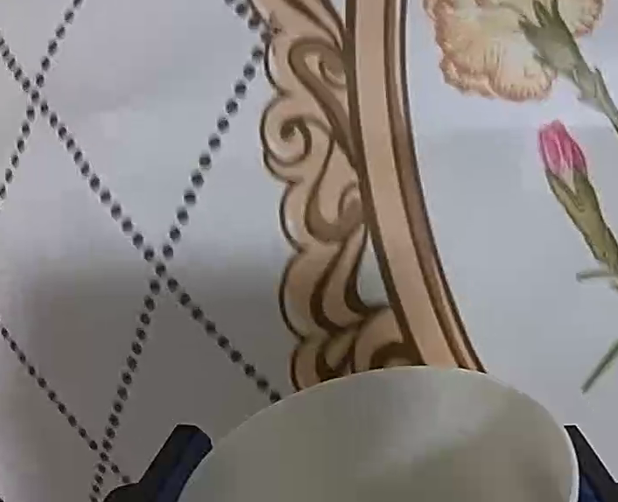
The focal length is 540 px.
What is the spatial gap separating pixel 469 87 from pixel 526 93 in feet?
0.06

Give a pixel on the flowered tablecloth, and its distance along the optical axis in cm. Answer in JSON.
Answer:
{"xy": [20, 130], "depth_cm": 16.9}

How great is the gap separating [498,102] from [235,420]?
0.13 meters

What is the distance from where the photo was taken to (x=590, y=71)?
0.14 m

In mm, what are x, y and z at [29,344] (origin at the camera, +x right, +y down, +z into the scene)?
(-106, 33, 181)

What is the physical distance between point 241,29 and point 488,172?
0.09 meters

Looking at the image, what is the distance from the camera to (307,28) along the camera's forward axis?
151mm

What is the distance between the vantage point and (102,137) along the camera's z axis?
165 mm

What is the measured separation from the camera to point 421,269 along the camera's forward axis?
15.5 cm

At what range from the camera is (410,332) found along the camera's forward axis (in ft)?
0.52

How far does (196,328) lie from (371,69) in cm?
9.6

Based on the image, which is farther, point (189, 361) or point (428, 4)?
point (189, 361)

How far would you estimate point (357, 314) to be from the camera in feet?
0.53

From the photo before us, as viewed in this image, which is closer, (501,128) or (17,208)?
(501,128)

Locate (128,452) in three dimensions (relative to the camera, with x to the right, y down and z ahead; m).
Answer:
(-0.068, 0.073, 0.180)

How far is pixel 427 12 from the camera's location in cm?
14.5

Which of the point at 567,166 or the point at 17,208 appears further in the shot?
the point at 17,208

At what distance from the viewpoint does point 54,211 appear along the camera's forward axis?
171 mm
